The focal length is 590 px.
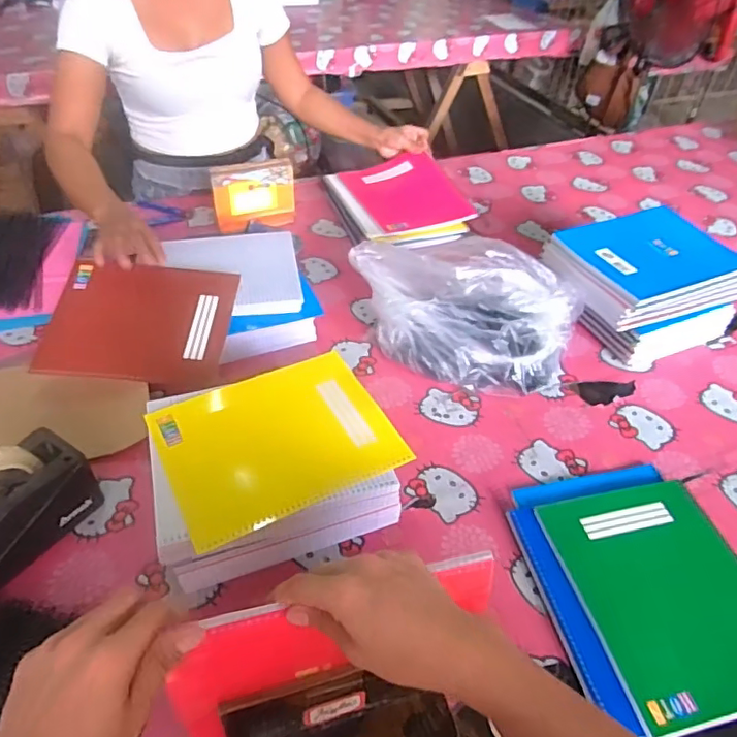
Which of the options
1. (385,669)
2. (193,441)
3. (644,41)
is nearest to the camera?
(385,669)

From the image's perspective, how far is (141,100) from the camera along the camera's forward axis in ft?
3.676

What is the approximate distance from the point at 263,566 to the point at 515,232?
0.872 m

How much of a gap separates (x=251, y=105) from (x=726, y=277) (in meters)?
0.972

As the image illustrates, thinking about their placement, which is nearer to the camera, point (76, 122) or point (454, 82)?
point (76, 122)

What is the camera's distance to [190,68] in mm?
1117

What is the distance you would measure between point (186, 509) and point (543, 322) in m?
0.558

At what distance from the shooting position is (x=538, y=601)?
0.641 m

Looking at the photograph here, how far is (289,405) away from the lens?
28.07 inches

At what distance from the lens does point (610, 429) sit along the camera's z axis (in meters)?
0.832

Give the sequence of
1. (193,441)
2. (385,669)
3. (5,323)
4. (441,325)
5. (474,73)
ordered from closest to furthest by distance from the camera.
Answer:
1. (385,669)
2. (193,441)
3. (441,325)
4. (5,323)
5. (474,73)

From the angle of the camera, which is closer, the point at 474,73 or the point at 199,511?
the point at 199,511

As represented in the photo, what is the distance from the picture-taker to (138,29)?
1.052 m

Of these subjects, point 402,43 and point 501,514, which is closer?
point 501,514

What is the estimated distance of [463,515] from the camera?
719 mm

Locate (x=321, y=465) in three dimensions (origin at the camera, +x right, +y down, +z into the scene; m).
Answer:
(-0.052, 0.108, 0.656)

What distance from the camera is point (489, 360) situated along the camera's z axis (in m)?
0.857

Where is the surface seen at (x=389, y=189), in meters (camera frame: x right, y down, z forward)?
(0.045, -0.379, 1.246)

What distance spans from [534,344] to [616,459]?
200 mm

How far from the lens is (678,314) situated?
91.6 cm

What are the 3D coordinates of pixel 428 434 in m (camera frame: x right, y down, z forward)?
(0.084, 0.091, 0.813)

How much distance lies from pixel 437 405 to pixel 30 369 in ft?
1.844

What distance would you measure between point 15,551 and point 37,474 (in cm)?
8.4
